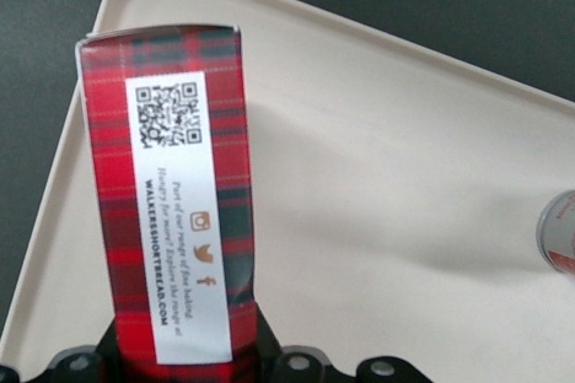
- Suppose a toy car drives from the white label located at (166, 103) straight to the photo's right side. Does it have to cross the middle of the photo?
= yes
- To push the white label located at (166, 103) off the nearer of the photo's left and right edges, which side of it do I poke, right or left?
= right
